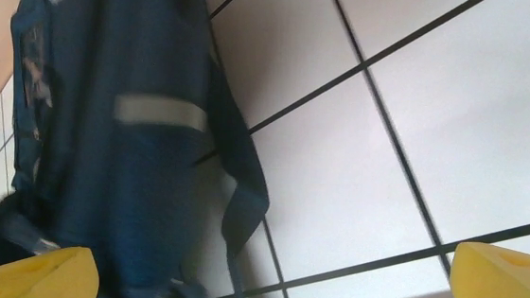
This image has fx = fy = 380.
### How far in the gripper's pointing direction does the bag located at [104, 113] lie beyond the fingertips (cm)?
10.0 centimetres

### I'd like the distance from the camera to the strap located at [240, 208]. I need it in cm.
25.6 centimetres

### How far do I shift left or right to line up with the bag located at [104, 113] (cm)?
8.2 centimetres left

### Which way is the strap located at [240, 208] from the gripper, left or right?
left

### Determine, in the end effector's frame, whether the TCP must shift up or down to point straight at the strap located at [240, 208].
down

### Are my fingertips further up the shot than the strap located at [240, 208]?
no

